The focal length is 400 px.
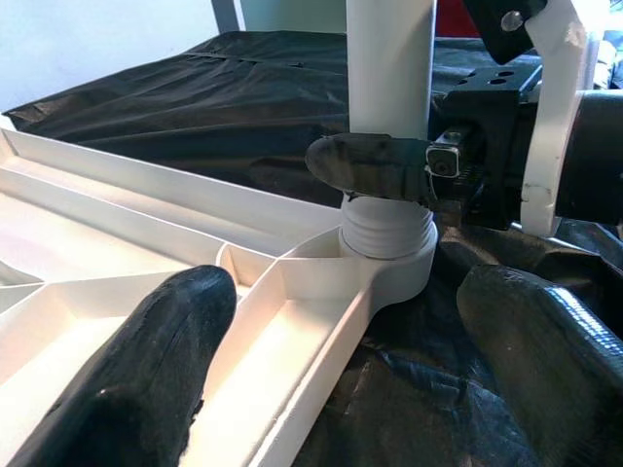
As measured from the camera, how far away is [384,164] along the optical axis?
0.15m

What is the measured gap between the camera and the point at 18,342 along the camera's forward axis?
0.20 m

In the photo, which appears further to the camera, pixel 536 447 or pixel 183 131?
pixel 183 131

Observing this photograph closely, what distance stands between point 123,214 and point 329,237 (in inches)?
5.61

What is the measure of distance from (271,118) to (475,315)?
1.163 ft

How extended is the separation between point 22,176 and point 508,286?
367 millimetres

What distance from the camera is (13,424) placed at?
179 mm

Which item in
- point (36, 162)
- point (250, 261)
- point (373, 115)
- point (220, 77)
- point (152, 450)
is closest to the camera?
point (152, 450)

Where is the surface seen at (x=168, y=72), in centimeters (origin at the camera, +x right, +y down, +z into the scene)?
(-22.8, -25.2, 61.0)

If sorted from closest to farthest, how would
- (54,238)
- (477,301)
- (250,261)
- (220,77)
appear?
(477,301)
(250,261)
(54,238)
(220,77)

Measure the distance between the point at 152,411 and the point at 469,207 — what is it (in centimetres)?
12.1

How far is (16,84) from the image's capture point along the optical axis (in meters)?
0.54

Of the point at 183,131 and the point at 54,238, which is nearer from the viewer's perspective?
the point at 54,238

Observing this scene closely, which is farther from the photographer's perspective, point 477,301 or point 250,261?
point 250,261

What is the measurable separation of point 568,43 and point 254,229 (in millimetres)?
198

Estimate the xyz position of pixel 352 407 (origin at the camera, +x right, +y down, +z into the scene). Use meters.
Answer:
(0.016, 0.075, 0.170)

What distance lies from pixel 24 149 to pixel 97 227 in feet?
0.58

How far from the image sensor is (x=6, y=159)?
1.255 ft

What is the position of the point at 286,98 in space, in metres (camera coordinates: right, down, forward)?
(-0.032, -0.152, 0.443)

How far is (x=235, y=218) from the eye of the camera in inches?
10.54

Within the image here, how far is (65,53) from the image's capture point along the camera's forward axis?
0.58 m

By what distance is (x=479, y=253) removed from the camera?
229 mm

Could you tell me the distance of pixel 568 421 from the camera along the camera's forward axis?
0.07m
